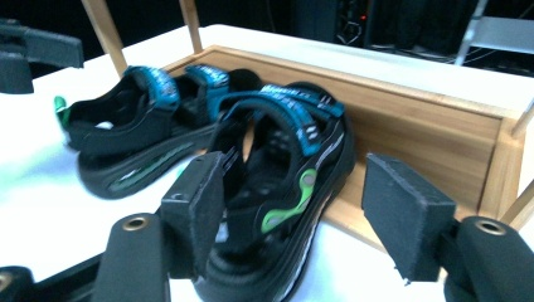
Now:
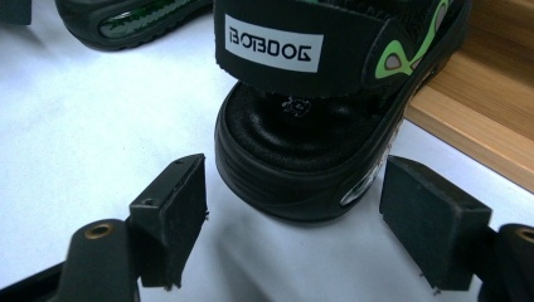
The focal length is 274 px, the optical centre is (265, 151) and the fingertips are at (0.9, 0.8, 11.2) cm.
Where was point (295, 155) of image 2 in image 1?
[236, 275]
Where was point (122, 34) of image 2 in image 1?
[125, 187]
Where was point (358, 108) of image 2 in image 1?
[276, 236]
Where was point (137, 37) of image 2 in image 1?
[135, 187]
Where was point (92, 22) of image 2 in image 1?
[105, 183]
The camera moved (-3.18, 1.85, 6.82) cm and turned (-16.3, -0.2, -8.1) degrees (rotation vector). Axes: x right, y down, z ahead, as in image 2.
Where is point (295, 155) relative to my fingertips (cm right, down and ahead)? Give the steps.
In image 1: (236, 275)
Lens distortion: small
With the camera's turn undone = (236, 275) rotated by (16.3, 0.2, 8.1) degrees = (229, 185)
Shift in x = 229 - 295 = -66 px
Pixels from centre = 229 - 265 = -36 px
Depth = (focal length * move right - pixels from centre * move ahead) / shift = (274 * (-3.18) - (-36) * 6.82) / (-66) = (-871.32 - (-245.52)) / (-66) = -625.8 / (-66) = 9.5 cm
Right of the camera = (x - centre x) * depth / focal length = (295 - 265) * 9.5 / 274 = 1.0 cm
Down from the camera = (y - centre y) * depth / focal length = (155 - 151) * 9.5 / 274 = 0.1 cm
From the fingertips = (right, down, depth) - fingertips = (1.0, 0.1, 9.5) - (0.9, 0.8, 11.2) = (0.1, -0.7, -1.7) cm
Between the fingers? maybe
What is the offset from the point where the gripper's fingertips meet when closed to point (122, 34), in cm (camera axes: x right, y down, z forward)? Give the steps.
In image 1: (125, 187)
Lens distortion: small
With the camera's turn undone = (125, 187) rotated by (16.3, 0.2, 8.1) degrees = (126, 88)
Shift in y = 88 - 34 = 54 px
Pixels from centre = 88 - 151 = -63 px
Depth = (focal length * move down - pixels from centre * move ahead) / shift = (274 * 1.85 - (-63) * 6.82) / 54 = (506.9 - (-429.66)) / 54 = 936.56 / 54 = 17.3 cm
Right of the camera = (x - centre x) * depth / focal length = (122 - 265) * 17.3 / 274 = -9.0 cm
Down from the camera = (y - centre y) * depth / focal length = (34 - 151) * 17.3 / 274 = -7.4 cm
From the fingertips = (right, down, depth) - fingertips = (-9.0, -7.4, 17.3) - (0.9, 0.8, 11.2) = (-9.9, -8.2, 6.1) cm
Between the fingers? no
